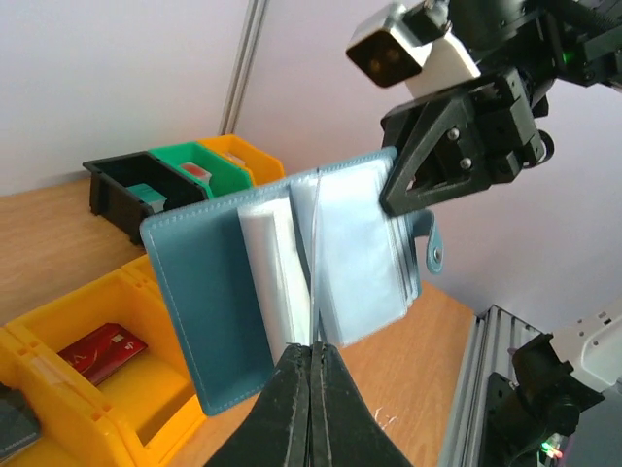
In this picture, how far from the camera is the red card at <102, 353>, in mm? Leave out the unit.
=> 404
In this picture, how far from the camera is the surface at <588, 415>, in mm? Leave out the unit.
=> 599
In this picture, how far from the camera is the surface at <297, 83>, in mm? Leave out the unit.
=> 821
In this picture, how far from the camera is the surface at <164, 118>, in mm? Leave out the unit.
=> 759
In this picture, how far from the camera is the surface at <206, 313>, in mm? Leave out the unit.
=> 182
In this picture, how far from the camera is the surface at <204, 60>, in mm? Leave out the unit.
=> 768
